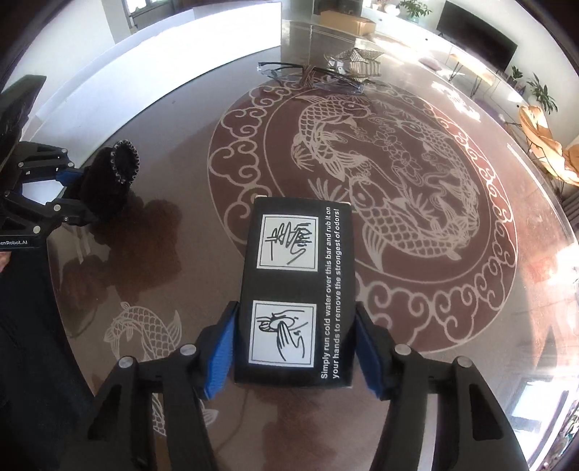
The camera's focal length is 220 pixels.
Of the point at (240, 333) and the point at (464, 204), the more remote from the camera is the point at (464, 204).
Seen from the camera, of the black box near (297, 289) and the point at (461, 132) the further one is the point at (461, 132).
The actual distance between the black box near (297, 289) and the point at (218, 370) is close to 0.05 metres.
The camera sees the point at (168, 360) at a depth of 0.07 metres.
